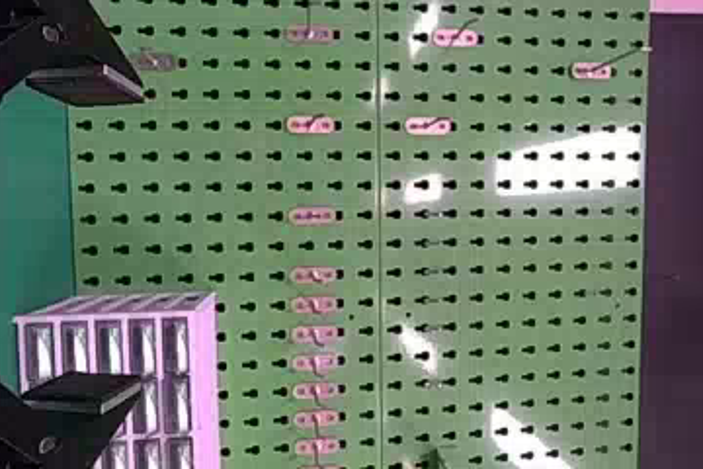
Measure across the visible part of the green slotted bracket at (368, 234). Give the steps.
True span ≈ 95.7 cm
Edge pixels: (75, 234), (641, 234)
Span in the image = 641 − 75 = 566 px
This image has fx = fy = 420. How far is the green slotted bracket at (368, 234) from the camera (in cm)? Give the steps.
Depth = focal length × true span / span in the image = 420 × 95.7 / 566 = 71.0 cm
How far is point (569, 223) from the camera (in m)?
0.735
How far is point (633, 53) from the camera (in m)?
0.725
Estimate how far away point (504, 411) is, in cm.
74.0
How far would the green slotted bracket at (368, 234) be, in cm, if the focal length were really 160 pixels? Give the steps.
Depth = focal length × true span / span in the image = 160 × 95.7 / 566 = 27.1 cm
